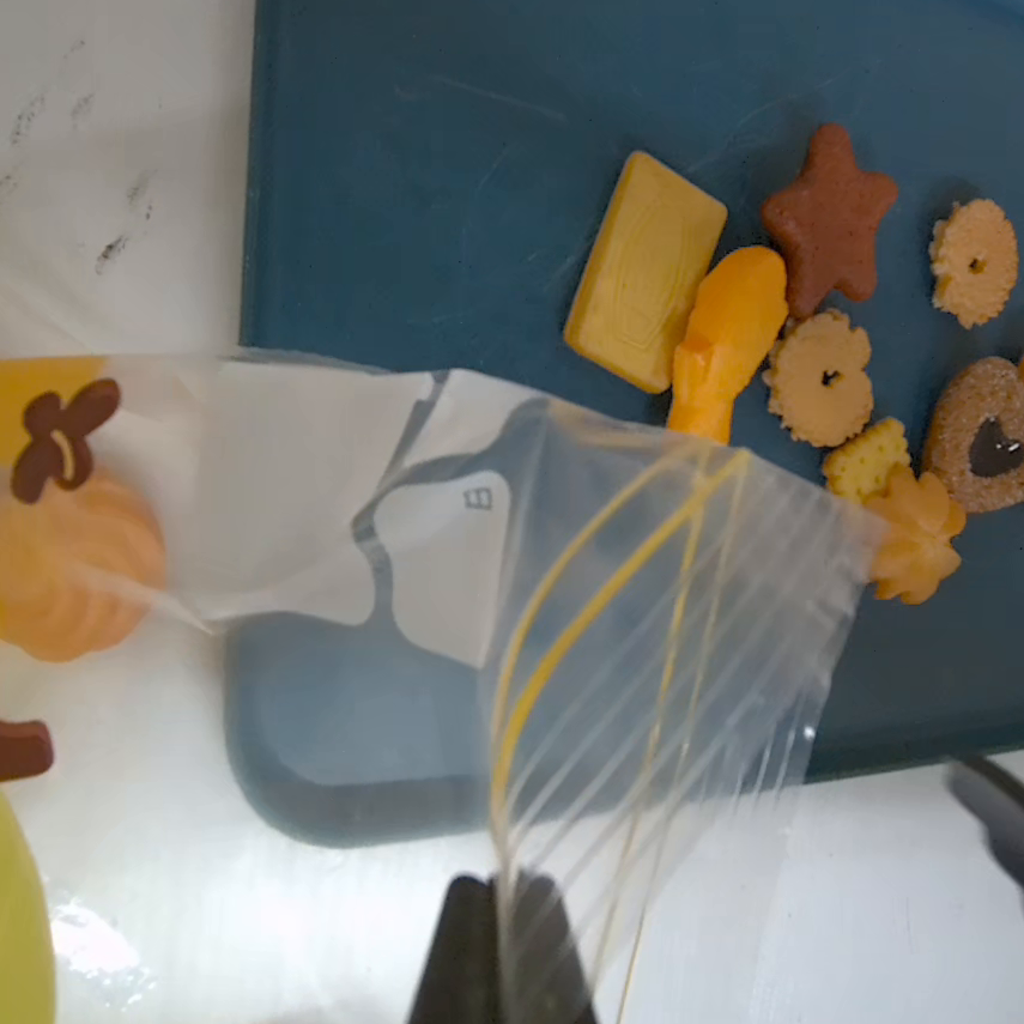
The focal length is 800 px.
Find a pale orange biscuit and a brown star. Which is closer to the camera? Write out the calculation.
Pale orange biscuit: pixel (975, 243), depth ≈ 27.6 cm
Brown star: pixel (823, 218), depth ≈ 23.8 cm
Comparison: 23.8 < 27.6
Answer: brown star
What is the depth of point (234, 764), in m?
0.202
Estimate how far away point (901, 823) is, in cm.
30.9
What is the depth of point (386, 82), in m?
0.201
